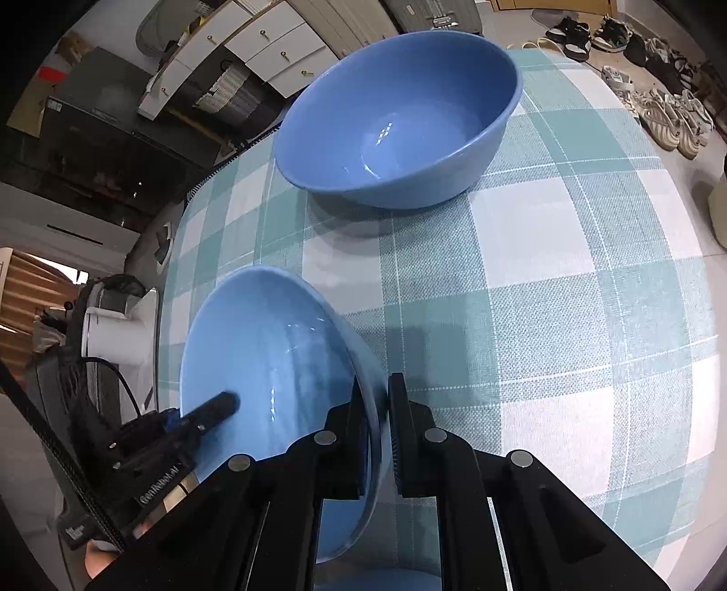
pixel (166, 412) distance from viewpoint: 16.6 cm
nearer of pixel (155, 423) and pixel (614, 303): Pixel (614, 303)
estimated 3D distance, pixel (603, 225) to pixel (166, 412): 35.1 cm
